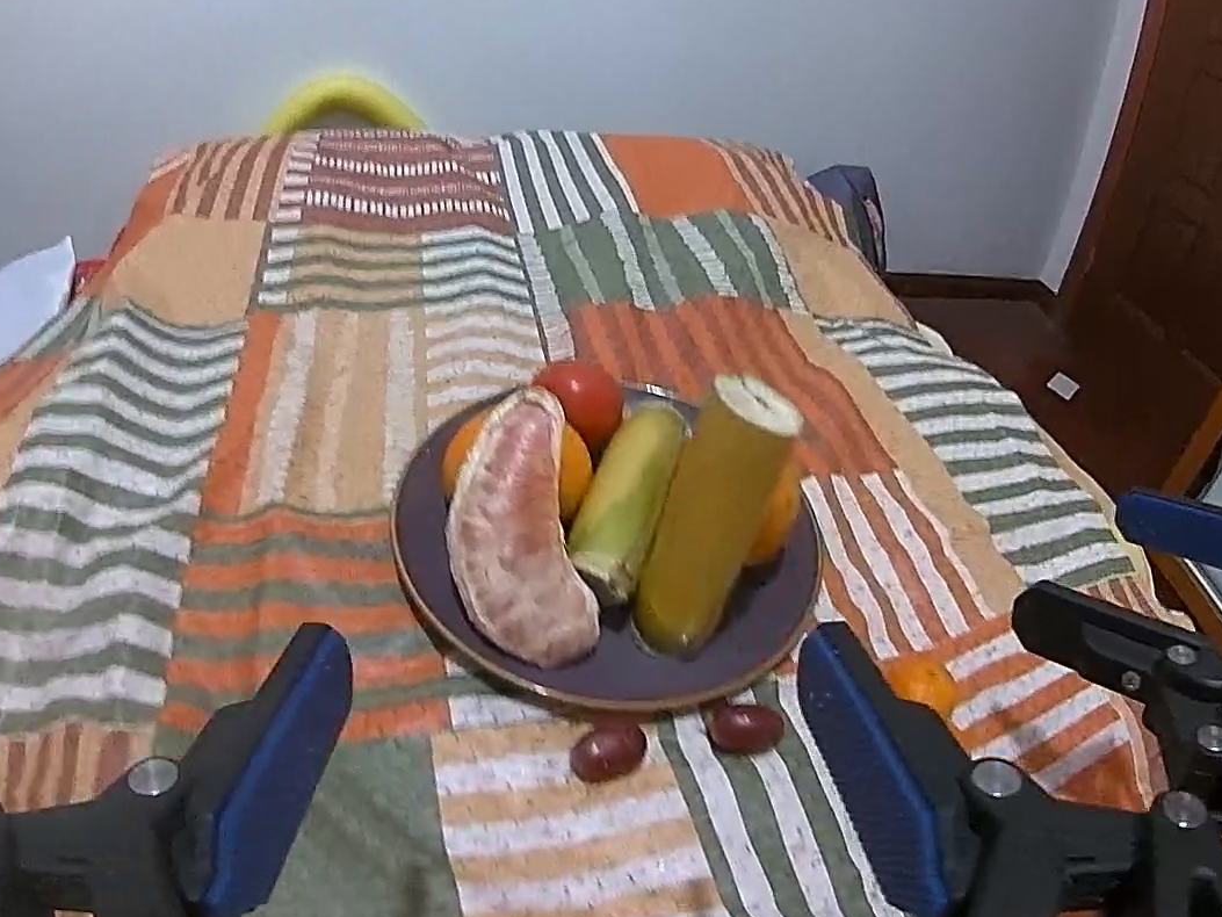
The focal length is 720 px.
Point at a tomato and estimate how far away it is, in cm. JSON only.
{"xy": [585, 391], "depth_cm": 34.2}
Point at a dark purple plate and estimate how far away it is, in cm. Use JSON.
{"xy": [772, 606], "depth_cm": 29.7}
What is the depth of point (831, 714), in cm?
10.1
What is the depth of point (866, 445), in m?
0.401
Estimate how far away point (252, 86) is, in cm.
114.0
